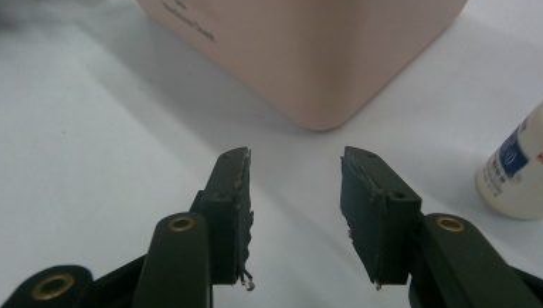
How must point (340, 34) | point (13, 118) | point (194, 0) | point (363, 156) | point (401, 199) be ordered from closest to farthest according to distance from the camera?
1. point (401, 199)
2. point (363, 156)
3. point (340, 34)
4. point (194, 0)
5. point (13, 118)

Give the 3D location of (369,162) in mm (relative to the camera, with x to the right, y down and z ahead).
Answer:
(29, 3, 91)

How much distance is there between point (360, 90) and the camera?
15.6cm

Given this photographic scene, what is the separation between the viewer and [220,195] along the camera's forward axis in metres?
0.075

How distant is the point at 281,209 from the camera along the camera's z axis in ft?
0.504

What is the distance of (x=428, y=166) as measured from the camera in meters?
0.153

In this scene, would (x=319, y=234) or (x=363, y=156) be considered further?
(x=319, y=234)

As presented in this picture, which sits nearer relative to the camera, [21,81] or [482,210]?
[482,210]

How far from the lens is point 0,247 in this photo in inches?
6.52

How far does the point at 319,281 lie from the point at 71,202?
5.64 inches

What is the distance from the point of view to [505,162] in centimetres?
12.2

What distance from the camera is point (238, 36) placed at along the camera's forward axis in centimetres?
15.1

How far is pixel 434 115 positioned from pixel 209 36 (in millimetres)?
134

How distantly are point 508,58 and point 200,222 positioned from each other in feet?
0.668

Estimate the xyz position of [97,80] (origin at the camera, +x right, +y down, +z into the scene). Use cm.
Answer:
(-12.8, -5.4, 22.5)

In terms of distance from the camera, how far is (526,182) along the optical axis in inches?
4.55

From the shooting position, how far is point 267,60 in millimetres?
145

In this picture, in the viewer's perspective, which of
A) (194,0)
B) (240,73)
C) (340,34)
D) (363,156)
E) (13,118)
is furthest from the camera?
(13,118)

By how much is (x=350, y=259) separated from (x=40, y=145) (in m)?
0.204

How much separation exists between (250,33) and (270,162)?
0.218 ft

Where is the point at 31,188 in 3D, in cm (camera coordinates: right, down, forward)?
(-14.4, 2.0, 18.3)

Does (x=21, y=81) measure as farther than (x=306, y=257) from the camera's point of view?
Yes
